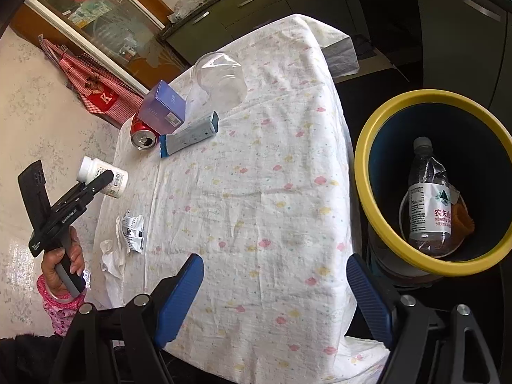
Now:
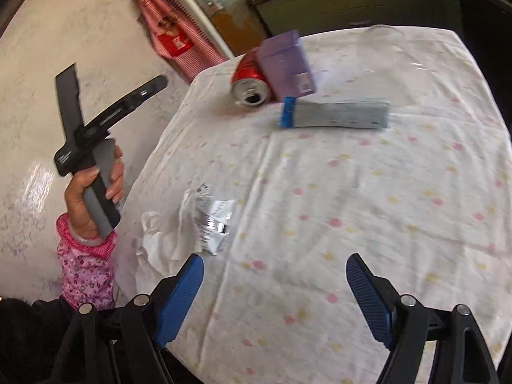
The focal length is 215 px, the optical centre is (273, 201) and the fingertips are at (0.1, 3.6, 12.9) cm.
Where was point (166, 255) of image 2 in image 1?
[116, 263]
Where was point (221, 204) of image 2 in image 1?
[134, 219]
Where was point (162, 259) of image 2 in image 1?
[115, 267]
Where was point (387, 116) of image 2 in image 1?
[211, 126]
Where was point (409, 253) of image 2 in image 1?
[225, 212]
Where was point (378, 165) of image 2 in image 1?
[209, 162]
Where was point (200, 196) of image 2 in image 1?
[124, 218]
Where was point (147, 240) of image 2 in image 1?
[105, 258]
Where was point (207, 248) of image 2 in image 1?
[133, 249]
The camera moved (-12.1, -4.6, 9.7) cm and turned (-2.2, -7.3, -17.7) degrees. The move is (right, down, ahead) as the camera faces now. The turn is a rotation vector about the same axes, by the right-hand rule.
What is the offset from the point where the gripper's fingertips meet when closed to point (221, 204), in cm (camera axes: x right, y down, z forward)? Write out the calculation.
Match in image 1: (134, 219)
Lens distortion: too large to triangulate
Depth by eye ≈ 20.1 cm
Right of the camera ≈ -5.0 cm
Down from the camera ≈ 0.2 cm
From the fingertips = (right, down, depth) - fingertips = (-5.0, 0.2, 20.1) - (0.1, 3.6, 12.9) = (-5.1, -3.4, 7.2) cm
Would the fingertips close on that exact spot? no
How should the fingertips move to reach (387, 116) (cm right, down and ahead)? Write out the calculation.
Match in image 1: (211, 126)
Lens distortion: too large to triangulate
Depth by eye ≈ 17.2 cm
Right of the camera ≈ 10.8 cm
Down from the camera ≈ -8.1 cm
From the fingertips = (right, down, depth) - fingertips = (10.8, -8.1, 17.2) - (0.1, 3.6, 12.9) = (10.7, -11.7, 4.3) cm
Would the fingertips close on that exact spot? no
